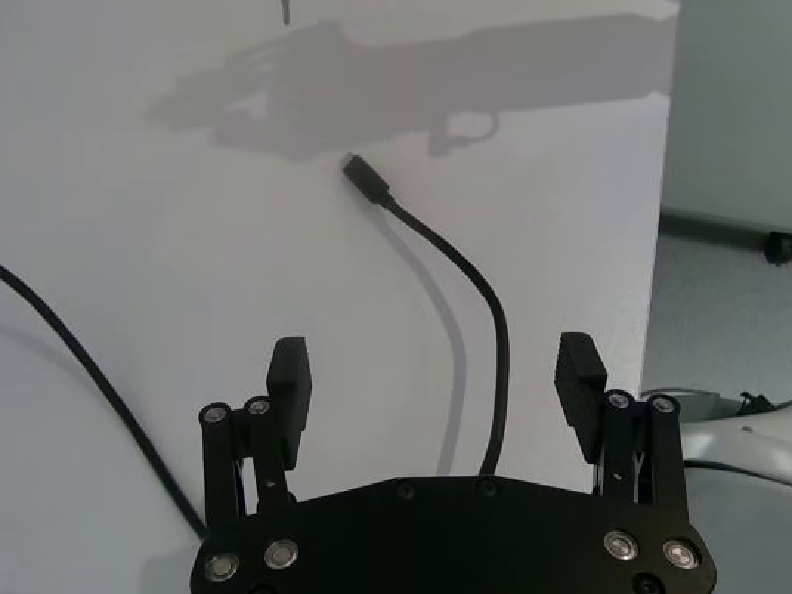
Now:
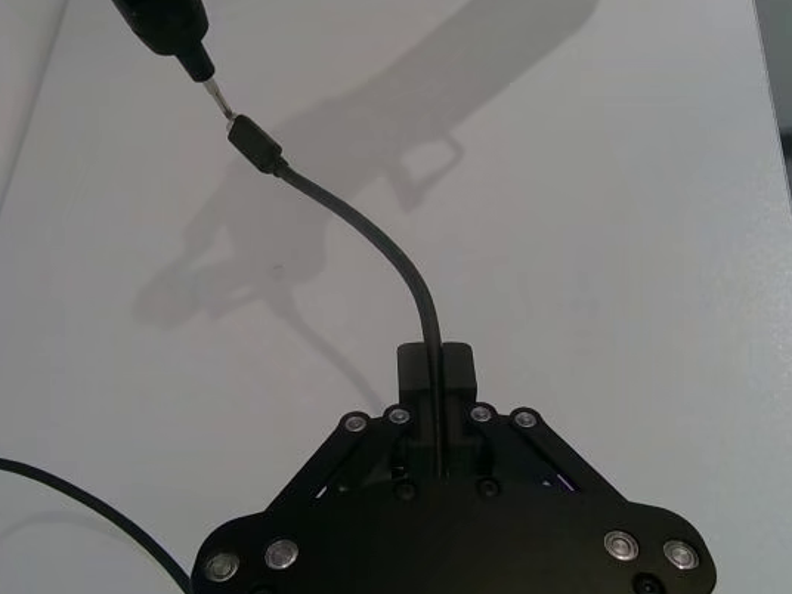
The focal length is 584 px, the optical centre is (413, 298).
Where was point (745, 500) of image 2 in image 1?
[559, 437]
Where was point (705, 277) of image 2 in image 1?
[576, 266]
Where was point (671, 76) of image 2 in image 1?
[595, 107]
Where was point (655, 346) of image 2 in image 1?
[523, 307]
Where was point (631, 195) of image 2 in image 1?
[538, 187]
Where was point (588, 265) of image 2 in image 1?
[489, 230]
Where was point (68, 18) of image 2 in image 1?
out of view
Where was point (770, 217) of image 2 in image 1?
[636, 237]
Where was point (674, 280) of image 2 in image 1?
[553, 261]
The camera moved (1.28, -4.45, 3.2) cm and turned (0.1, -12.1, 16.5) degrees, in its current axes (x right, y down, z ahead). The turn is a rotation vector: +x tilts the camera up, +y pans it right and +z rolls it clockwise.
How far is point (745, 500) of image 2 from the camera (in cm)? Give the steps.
Same point in image 1: (559, 437)
Lens distortion: small
Without the rotation = (559, 437) rotated by (-0.1, 12.1, -16.5) degrees = (736, 380)
Parallax in y = 380 - 500 = -120 px
Pixels from centre = 380 - 298 = 82 px
Depth = (focal length * move down - pixels from centre * move ahead) / parallax = (584 * (-4.45) - 82 * 3.2) / (-120) = (-2598.8 - 262.4) / (-120) = -2861.2 / (-120) = 23.8 cm
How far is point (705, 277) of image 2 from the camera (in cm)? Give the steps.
Same point in image 1: (576, 266)
Lens distortion: small
Without the rotation = (576, 266) rotated by (-0.1, 12.1, -16.5) degrees = (700, 197)
Parallax in y = 197 - 277 = -80 px
Pixels from centre = 197 - 298 = -101 px
Depth = (focal length * move down - pixels from centre * move ahead) / parallax = (584 * (-4.45) - (-101) * 3.2) / (-80) = (-2598.8 - (-323.2)) / (-80) = -2275.6 / (-80) = 28.4 cm
